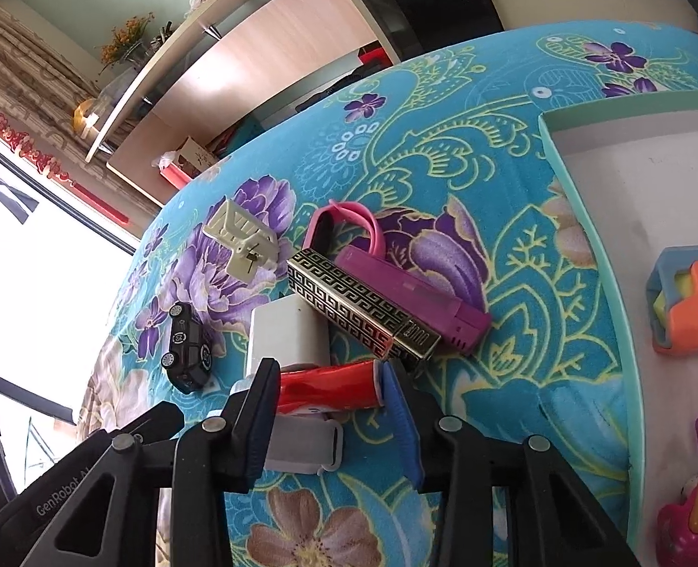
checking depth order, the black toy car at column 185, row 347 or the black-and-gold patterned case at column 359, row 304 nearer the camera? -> the black-and-gold patterned case
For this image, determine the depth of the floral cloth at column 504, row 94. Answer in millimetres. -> 168 mm
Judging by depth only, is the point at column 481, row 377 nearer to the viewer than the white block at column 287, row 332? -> yep
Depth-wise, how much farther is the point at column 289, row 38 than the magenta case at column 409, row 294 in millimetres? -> 820 mm
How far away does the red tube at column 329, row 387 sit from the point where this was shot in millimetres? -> 119 mm
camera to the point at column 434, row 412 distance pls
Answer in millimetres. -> 83 mm
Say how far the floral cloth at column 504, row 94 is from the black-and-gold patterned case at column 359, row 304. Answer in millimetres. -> 183 mm
